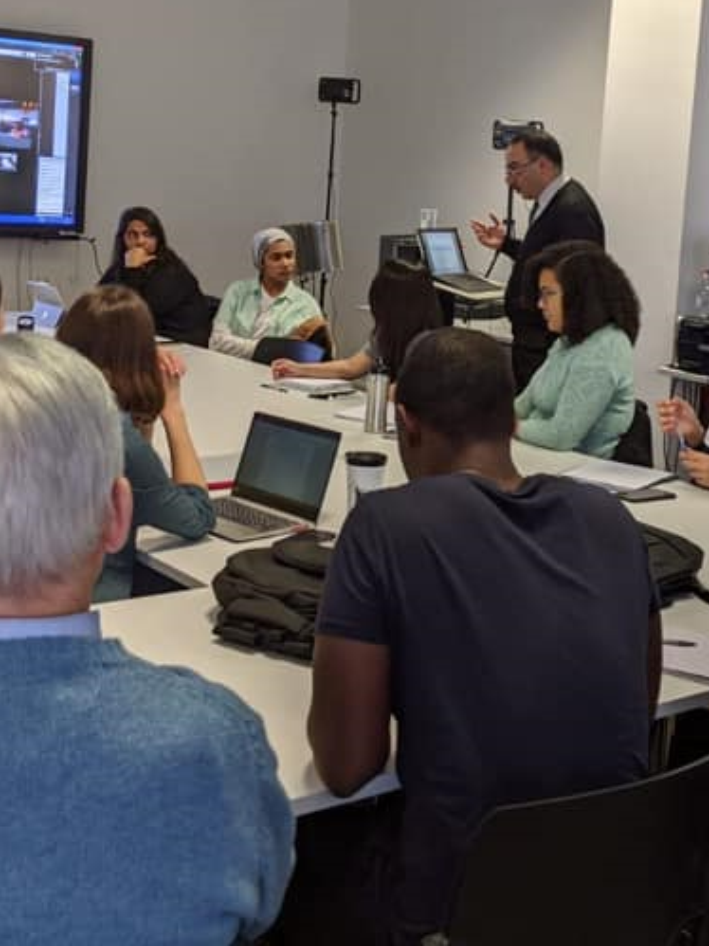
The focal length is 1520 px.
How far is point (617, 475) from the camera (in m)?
3.771
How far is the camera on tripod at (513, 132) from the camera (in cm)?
667.2
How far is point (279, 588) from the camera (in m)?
2.508
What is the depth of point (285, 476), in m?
3.295
